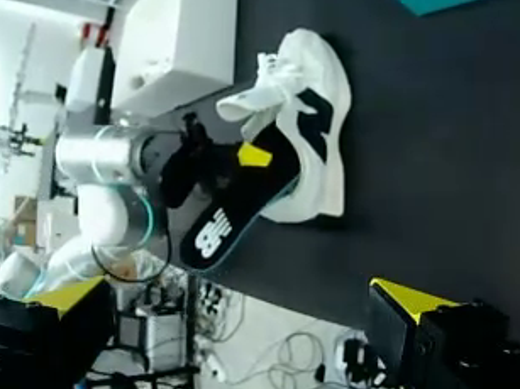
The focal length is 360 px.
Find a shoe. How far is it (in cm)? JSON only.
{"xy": [300, 93], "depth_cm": 47.6}
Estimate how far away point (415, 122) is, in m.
0.401
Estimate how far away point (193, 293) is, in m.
2.068
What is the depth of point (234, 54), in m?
0.734
